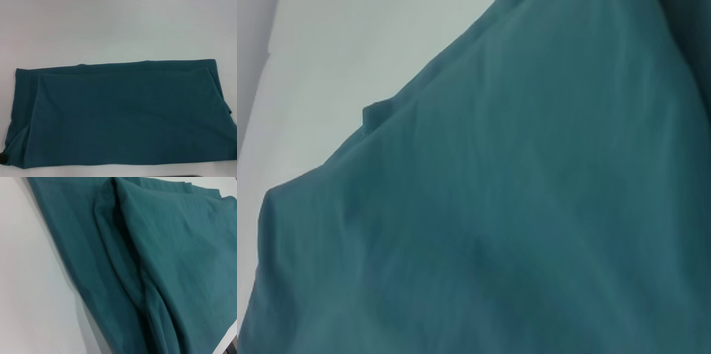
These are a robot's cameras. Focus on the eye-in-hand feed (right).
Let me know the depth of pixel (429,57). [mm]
around 516 millimeters
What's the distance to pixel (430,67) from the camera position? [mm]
around 492 millimeters
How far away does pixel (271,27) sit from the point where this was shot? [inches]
around 45.3 inches
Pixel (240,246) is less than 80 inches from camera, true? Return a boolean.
true
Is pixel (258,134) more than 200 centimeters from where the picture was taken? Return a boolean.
false
